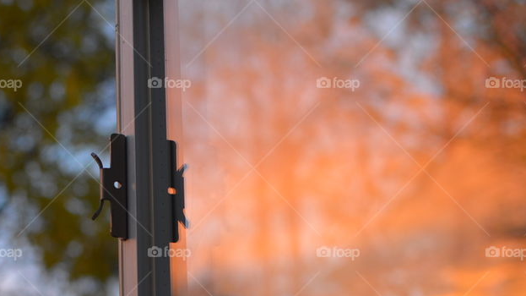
From end to end, how long is the black latch at (115, 186)? I need it in mm. -> Roughly 69 millimetres.
How far does the camera sit from the black latch at (115, 186)? I need it in mm. -> Maybe 669 millimetres.
